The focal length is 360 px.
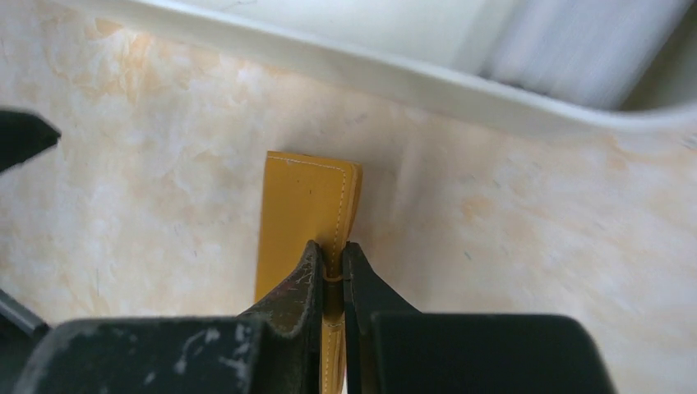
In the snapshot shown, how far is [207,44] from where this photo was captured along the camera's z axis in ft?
0.687

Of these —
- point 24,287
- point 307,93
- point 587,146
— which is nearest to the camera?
point 587,146

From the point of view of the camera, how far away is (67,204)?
0.856ft

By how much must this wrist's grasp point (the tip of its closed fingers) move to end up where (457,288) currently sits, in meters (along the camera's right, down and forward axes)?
(0.057, 0.023, 0.023)

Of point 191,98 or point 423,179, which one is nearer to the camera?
point 423,179

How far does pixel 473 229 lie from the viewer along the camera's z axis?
0.548 feet

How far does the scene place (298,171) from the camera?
160mm

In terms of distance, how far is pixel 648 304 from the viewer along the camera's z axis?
0.479ft

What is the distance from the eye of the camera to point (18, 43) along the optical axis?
0.265 m

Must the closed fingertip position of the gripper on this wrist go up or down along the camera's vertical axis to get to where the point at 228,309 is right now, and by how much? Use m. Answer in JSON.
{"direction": "down", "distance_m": 0.048}

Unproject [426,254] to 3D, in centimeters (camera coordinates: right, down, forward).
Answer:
(3.8, 2.7, 17.5)

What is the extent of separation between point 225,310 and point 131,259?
0.271 feet

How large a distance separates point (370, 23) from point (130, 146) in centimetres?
17.6

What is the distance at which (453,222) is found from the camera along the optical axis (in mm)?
170

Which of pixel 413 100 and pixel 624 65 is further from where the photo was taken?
pixel 413 100

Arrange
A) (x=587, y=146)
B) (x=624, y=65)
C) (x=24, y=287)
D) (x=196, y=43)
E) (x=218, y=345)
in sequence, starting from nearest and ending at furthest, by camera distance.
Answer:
(x=218, y=345) → (x=624, y=65) → (x=587, y=146) → (x=196, y=43) → (x=24, y=287)

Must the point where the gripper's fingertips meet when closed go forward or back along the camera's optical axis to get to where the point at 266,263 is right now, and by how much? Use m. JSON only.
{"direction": "forward", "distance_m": 0.027}

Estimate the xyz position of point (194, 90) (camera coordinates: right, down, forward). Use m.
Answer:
(-0.094, -0.066, 0.215)

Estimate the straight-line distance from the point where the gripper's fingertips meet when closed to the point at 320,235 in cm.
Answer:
1.0

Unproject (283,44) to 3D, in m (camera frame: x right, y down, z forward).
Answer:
(-0.036, -0.085, 0.193)

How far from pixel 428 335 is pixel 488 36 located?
0.532ft

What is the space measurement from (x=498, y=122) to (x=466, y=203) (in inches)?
1.53

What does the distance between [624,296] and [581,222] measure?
0.117 ft

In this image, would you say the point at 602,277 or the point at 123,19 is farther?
the point at 123,19

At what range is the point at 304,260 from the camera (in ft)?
0.389

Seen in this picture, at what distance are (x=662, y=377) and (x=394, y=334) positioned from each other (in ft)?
0.592

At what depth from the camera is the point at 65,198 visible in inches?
10.28
